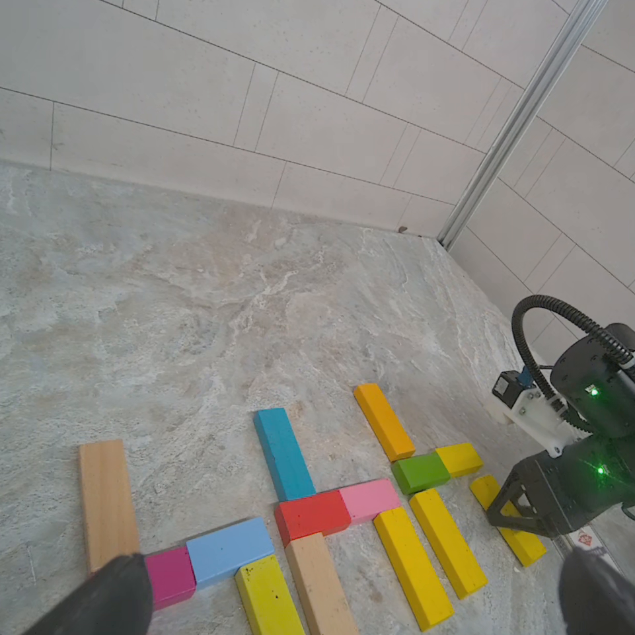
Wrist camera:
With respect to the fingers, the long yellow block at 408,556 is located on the right.
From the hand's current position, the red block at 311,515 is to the left.
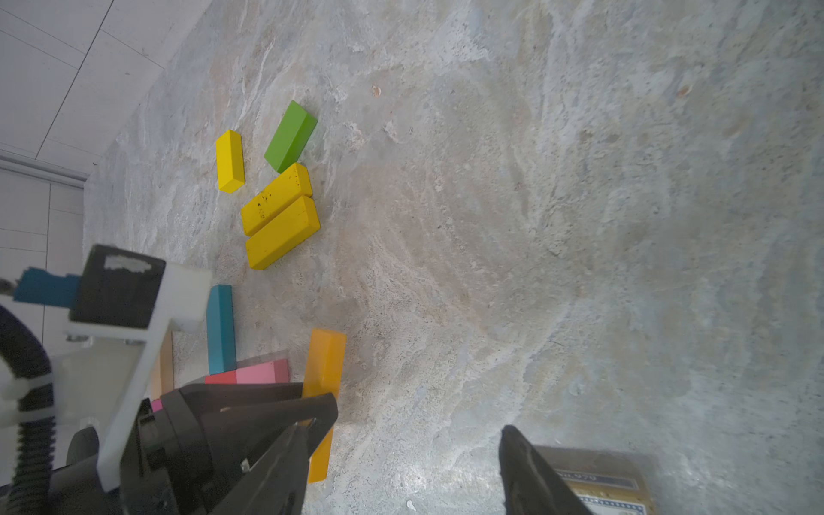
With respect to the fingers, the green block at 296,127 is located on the left.
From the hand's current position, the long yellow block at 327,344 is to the left.
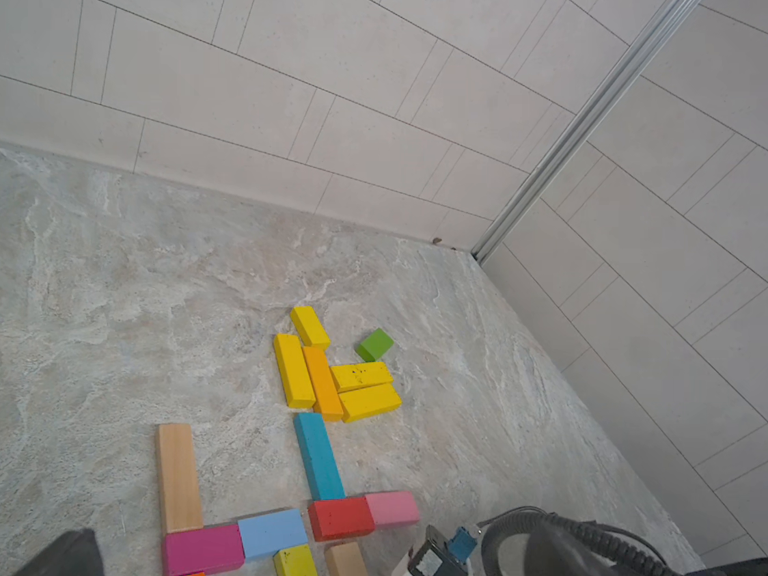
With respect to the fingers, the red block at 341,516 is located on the right.
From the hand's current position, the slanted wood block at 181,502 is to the left.
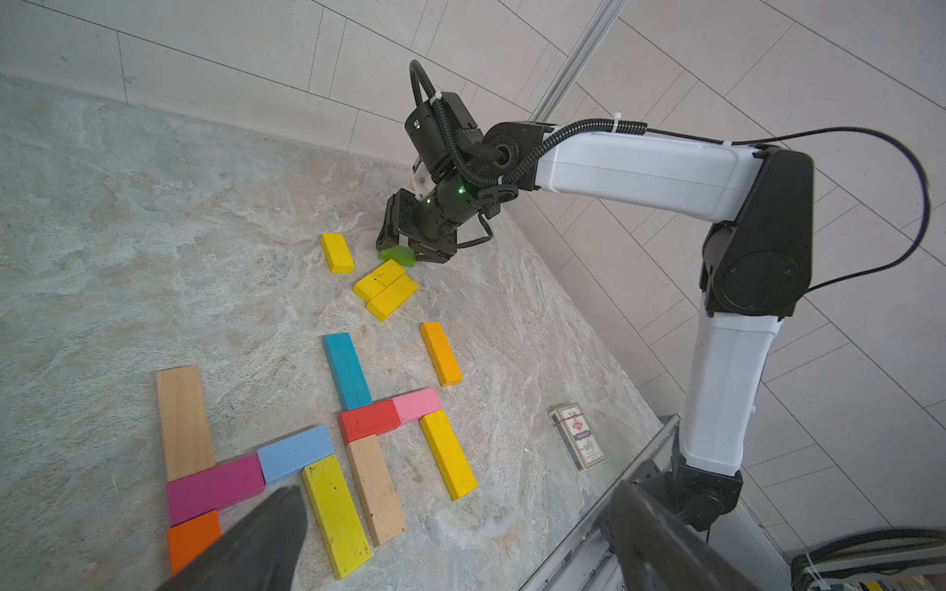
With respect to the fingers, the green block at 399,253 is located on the left.
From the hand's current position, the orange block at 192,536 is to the left.
